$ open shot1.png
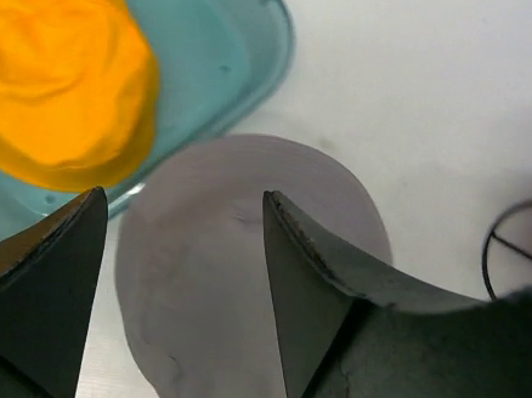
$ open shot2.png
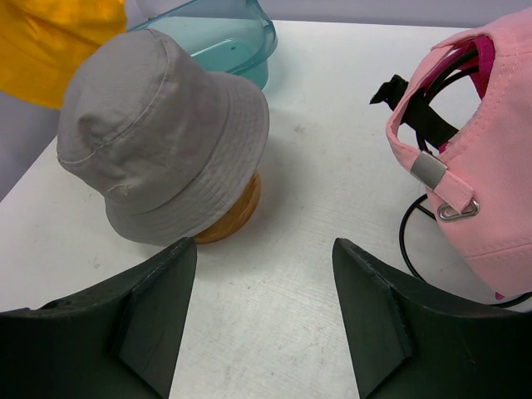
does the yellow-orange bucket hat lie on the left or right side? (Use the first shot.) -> left
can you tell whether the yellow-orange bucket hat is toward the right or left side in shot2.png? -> left
